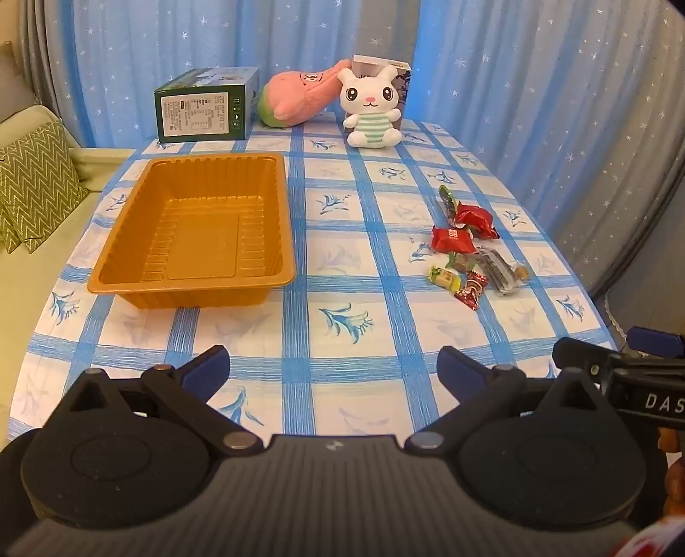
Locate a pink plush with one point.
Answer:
(299,96)

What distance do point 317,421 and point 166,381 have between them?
0.214m

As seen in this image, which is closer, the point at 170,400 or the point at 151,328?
the point at 170,400

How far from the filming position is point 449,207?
503 mm

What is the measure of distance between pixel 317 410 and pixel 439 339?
0.156 m

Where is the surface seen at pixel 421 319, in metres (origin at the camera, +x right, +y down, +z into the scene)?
(0.101, 0.056, 0.358)

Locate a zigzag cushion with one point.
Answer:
(36, 180)

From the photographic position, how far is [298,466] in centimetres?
5.2

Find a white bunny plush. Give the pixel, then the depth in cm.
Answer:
(373, 107), 59.9 cm

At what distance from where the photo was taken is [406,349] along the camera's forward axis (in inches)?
12.88

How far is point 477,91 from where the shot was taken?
0.777 meters

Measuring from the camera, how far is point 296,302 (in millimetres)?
355

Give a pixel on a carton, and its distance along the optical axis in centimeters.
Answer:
(404, 82), 62.5 centimeters

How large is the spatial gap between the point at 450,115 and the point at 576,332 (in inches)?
30.16

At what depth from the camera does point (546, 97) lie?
707 mm

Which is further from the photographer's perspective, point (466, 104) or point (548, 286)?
point (466, 104)

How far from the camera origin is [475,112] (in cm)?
82.5

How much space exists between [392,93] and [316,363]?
568 millimetres

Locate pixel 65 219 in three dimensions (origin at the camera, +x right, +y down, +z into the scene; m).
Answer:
(-1.019, -0.197, 0.883)

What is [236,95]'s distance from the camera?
0.563 metres

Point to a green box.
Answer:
(206, 105)

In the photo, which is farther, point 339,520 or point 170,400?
point 170,400
